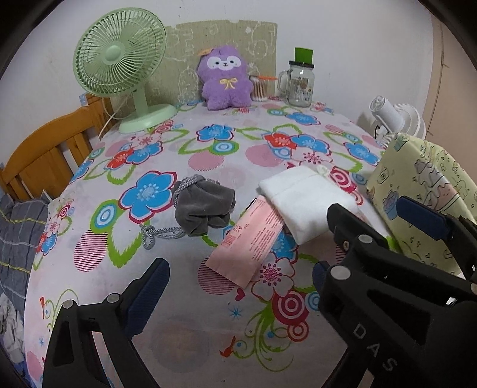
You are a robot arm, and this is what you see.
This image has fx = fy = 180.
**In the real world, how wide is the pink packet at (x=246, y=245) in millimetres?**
38

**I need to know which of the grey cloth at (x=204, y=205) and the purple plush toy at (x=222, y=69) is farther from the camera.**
purple plush toy

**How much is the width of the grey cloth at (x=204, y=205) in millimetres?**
53

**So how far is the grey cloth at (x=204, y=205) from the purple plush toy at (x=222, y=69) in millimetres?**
419

